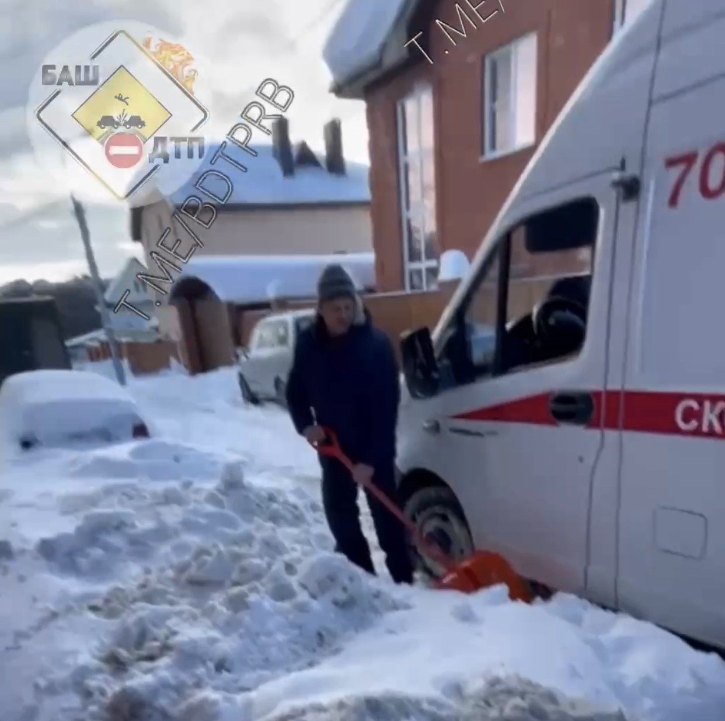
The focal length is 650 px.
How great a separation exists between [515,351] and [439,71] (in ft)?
32.2

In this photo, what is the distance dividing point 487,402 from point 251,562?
1.26 meters

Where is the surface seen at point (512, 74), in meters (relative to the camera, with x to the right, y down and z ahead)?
(2.31, -4.39, 10.01)

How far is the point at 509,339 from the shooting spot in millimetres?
3002

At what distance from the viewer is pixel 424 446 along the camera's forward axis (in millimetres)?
3445

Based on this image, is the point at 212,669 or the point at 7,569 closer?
the point at 212,669

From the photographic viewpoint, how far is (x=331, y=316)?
10.6 ft

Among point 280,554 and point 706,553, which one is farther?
point 280,554

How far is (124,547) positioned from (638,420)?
2747 mm

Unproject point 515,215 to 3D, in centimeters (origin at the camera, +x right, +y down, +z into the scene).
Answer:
(69, -65, 292)

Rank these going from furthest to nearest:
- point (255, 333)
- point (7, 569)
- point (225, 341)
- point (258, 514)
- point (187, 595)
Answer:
point (225, 341)
point (255, 333)
point (258, 514)
point (7, 569)
point (187, 595)

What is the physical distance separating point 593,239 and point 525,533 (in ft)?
4.22

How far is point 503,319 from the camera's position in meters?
3.04

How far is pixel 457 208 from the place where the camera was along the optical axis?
1169 cm

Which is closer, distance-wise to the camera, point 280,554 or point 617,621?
point 617,621

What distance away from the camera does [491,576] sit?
2.86 m

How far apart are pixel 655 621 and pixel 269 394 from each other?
10.2m

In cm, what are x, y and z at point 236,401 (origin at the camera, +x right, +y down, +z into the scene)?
(-273, 89, 1404)

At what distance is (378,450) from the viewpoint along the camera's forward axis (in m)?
3.39

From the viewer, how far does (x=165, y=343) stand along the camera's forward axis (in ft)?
81.6

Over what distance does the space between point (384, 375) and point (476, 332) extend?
0.51 m

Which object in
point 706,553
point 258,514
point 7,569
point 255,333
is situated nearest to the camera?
point 706,553

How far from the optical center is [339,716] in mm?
1774
